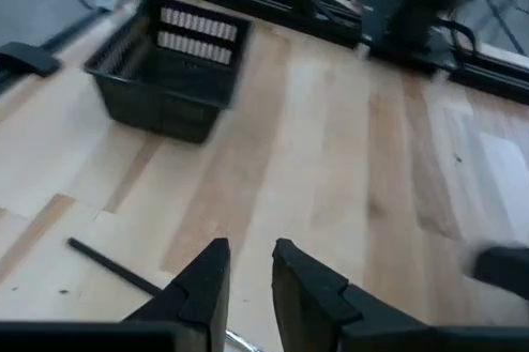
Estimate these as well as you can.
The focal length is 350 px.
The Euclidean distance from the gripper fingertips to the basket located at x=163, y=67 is 30 centimeters.
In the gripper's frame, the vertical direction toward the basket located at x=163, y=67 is up.
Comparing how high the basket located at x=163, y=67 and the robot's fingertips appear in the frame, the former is higher.
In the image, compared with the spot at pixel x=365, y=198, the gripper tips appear lower.
